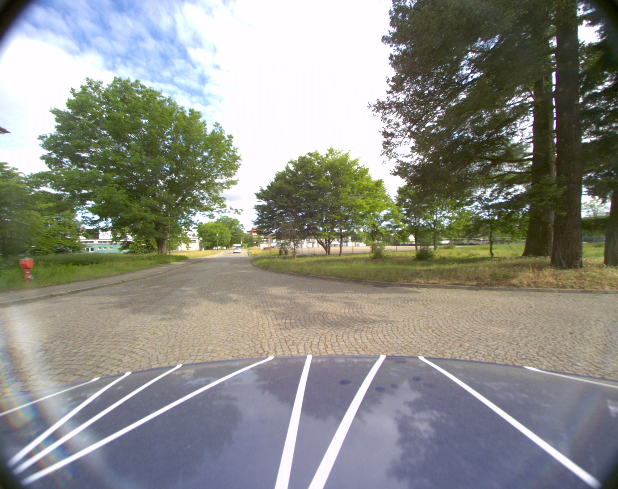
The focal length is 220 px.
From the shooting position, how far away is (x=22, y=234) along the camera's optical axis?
1012 inches

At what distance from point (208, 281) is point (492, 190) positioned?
17067 millimetres

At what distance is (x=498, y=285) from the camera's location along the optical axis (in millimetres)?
7677

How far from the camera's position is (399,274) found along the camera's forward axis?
10336mm

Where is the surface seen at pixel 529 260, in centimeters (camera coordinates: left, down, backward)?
(-1081, 69, -1072)

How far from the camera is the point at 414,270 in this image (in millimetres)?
11334

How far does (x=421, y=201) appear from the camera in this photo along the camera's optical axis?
1285 cm

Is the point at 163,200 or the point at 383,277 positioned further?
the point at 163,200

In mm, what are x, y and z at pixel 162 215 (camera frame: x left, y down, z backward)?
(14194, -3065, -20836)

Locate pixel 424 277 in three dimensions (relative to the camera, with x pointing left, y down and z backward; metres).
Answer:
(-4.75, 1.26, -9.02)

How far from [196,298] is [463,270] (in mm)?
10938

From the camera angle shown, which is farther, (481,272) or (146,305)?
(481,272)

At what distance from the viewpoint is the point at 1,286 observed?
8.47 meters

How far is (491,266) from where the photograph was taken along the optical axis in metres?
10.1

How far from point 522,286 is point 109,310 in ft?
42.7

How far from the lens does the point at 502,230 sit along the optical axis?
46.2ft

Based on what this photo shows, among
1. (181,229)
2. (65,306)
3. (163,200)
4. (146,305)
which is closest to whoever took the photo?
(146,305)

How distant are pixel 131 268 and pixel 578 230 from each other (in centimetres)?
2516

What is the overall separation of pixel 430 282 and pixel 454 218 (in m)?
24.2

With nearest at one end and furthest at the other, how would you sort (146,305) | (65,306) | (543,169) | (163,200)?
(146,305), (65,306), (543,169), (163,200)

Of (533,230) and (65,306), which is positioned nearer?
(65,306)

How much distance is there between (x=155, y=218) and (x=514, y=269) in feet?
80.7

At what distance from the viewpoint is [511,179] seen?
13.9m
